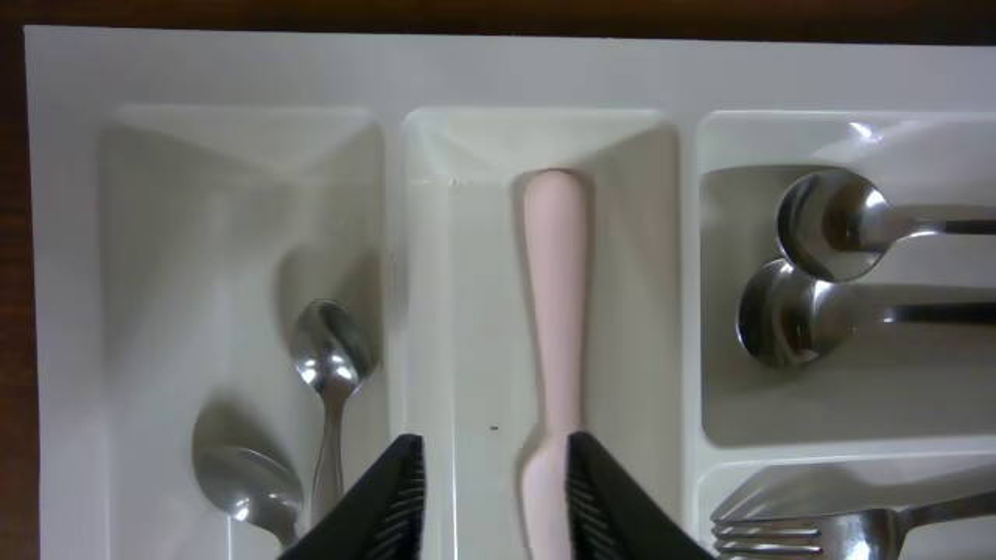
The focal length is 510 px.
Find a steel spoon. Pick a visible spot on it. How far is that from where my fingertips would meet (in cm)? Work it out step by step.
Where the fingertips would meet: at (494, 459), depth ≈ 9.5 cm
Steel spoon: at (251, 487), depth ≈ 16.4 cm
Ahead = object depth − fingertip depth = 16.4 − 9.5 = 6.9 cm
Right of the fingertips ≈ -8.0 cm
Down from the fingertips ≈ 3.4 cm
Total distance = √(ahead² + right² + down²) = √(6.9² + (-8.0)² + 3.4²) = 11.1 cm
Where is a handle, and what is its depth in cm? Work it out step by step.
Location: (554, 193)
Edge pixels: (556, 171), (556, 436)
Span in pixels = 436 − 171 = 265 px
True span ≈ 9.7 cm
Depth = focal length × true span / span in pixels = 510 × 9.7 / 265 = 18.7 cm
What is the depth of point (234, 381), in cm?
18.0
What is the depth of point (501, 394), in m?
0.19
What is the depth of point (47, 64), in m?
0.13
